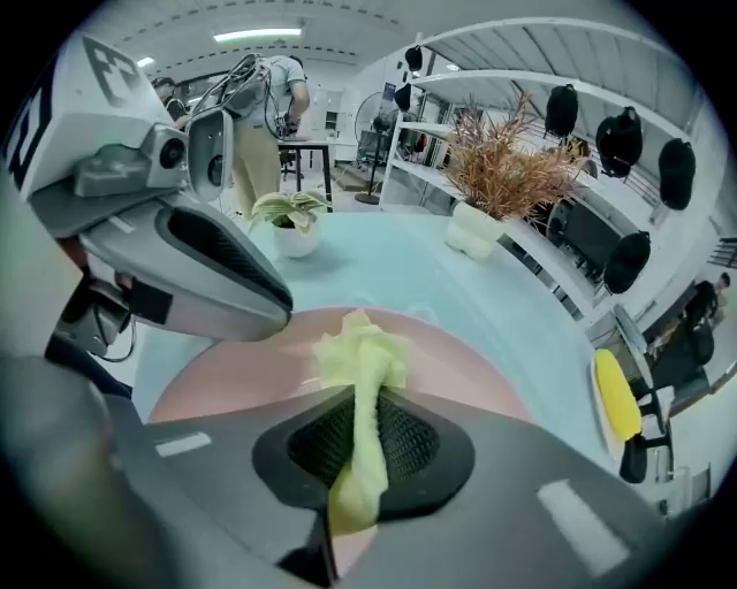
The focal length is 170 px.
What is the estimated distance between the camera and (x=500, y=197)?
19.0 cm

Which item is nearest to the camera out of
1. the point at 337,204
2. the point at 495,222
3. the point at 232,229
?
the point at 232,229

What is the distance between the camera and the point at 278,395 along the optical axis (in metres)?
0.102

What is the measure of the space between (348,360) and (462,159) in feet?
1.001

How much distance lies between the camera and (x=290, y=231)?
166 mm

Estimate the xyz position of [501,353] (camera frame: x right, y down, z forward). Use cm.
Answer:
(14.7, 6.3, 15.8)

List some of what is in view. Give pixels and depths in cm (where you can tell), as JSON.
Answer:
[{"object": "cloth", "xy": [359, 352]}, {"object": "plate", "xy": [229, 374], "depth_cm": 8.7}]

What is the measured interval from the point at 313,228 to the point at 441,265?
186mm

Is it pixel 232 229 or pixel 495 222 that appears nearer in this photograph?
pixel 232 229

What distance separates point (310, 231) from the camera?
15.7 centimetres

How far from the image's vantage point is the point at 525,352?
16.3 cm

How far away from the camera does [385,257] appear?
0.766 ft

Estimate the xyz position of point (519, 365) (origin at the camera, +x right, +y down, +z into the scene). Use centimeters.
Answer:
(17.1, 7.8, 15.1)

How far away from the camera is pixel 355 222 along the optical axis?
28.7 cm

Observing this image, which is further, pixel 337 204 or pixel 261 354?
pixel 337 204

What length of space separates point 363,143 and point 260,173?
3458 millimetres

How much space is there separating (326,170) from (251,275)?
154.4cm

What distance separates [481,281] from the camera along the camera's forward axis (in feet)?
0.790
